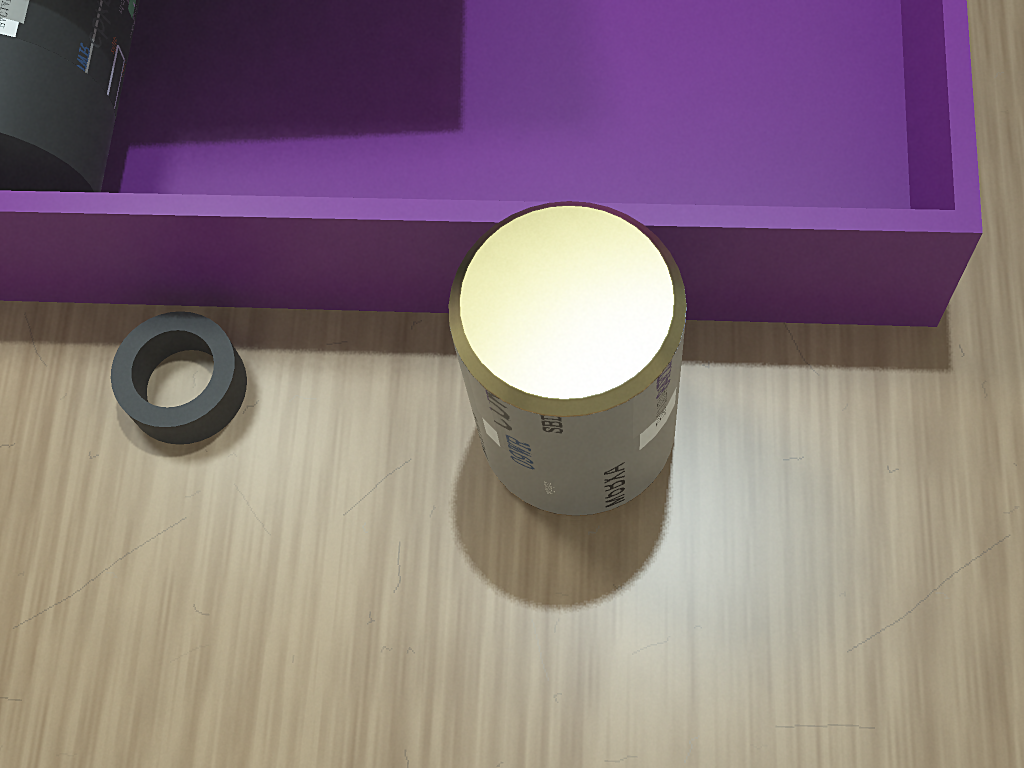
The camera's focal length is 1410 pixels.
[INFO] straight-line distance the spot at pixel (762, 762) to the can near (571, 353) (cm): 16
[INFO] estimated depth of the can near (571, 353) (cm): 43
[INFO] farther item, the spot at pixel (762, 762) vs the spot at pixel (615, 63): spot at pixel (615, 63)
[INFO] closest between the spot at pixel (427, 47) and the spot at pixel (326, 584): spot at pixel (326, 584)
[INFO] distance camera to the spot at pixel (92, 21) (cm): 54
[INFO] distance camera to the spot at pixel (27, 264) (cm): 54
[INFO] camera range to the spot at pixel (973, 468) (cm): 52
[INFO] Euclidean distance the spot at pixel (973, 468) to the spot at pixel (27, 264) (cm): 37
